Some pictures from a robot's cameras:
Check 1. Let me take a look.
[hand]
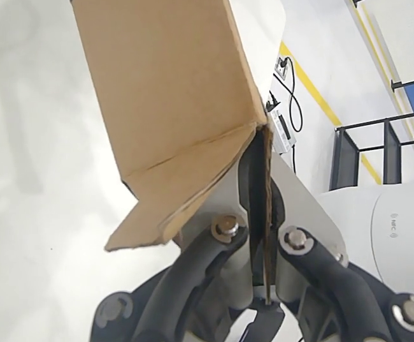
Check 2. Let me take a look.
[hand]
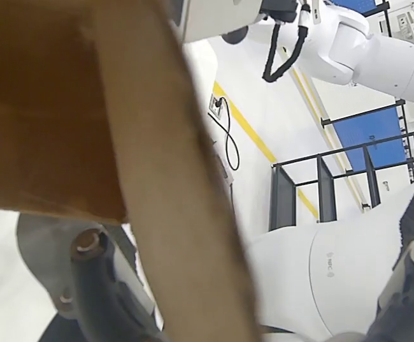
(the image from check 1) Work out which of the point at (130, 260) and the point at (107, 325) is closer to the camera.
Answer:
the point at (107, 325)
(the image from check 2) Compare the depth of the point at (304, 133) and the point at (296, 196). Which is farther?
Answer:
the point at (304, 133)
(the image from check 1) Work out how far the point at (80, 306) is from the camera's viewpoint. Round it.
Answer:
around 0.30 metres
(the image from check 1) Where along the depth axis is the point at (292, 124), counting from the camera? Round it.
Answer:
around 1.75 metres
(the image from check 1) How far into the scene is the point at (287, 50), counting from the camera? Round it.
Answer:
around 1.82 metres
